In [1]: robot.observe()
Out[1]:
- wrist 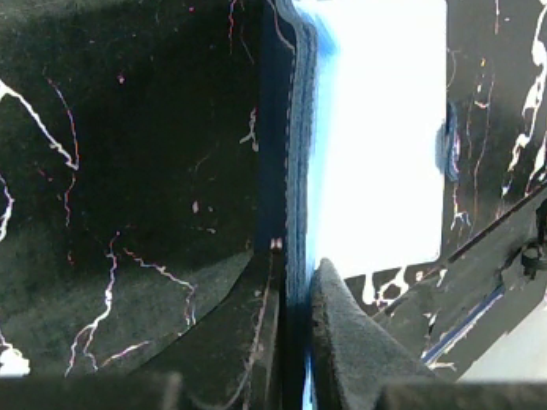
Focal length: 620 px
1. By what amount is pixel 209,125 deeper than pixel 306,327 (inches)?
3.2 inches
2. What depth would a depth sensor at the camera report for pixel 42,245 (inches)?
6.7 inches
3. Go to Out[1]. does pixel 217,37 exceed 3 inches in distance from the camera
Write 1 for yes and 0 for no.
1
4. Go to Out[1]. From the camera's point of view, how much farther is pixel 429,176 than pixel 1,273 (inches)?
1.8 inches
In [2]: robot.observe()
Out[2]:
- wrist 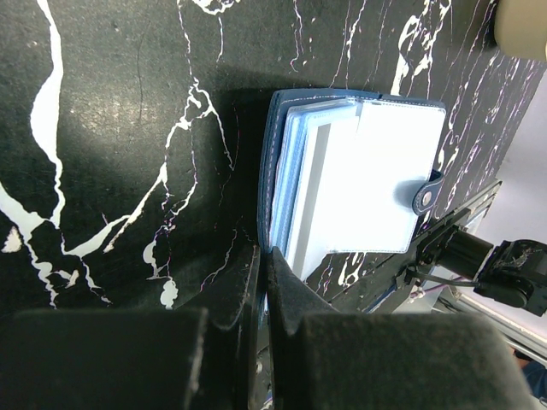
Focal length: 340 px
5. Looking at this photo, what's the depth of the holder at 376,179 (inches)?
7.6 inches
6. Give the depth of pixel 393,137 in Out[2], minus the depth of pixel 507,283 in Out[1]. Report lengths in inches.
-10.2 inches
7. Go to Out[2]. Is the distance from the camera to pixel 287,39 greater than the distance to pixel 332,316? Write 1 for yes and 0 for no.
1
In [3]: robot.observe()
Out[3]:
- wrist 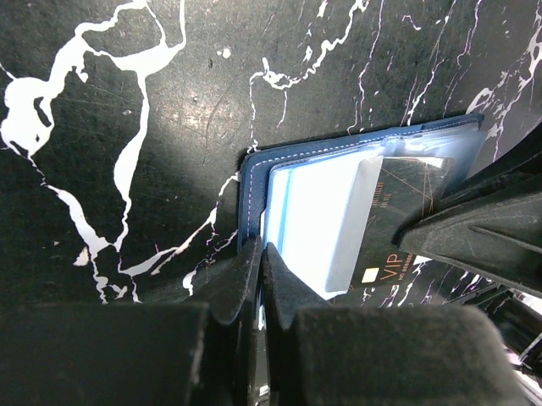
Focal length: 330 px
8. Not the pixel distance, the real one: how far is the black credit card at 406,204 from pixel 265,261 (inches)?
3.7 inches
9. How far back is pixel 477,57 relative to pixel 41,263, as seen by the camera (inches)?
2.4 inches
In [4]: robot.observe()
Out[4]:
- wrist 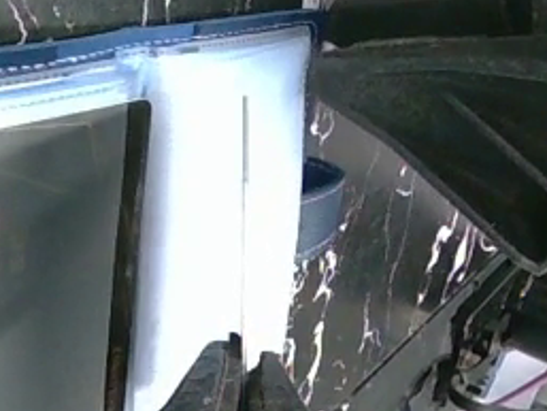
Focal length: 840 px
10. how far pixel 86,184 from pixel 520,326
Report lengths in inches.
16.6 inches
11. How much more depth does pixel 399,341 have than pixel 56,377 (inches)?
8.7 inches
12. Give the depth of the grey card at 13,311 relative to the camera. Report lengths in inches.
6.3 inches
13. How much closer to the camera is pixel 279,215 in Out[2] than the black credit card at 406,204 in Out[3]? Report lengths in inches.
1.3 inches
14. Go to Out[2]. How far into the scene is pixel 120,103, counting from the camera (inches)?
3.8 inches
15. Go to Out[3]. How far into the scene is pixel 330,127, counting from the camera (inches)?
5.5 inches
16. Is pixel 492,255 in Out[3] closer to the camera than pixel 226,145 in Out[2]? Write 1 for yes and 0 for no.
0
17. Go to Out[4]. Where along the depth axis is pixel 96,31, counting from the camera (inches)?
6.5 inches
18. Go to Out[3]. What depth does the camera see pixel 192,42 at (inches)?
3.8 inches
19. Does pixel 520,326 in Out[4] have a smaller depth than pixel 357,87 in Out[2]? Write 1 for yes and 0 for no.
0
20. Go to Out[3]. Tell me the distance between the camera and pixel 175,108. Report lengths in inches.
4.1 inches
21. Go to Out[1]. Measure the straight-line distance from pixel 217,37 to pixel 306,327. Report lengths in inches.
4.0 inches
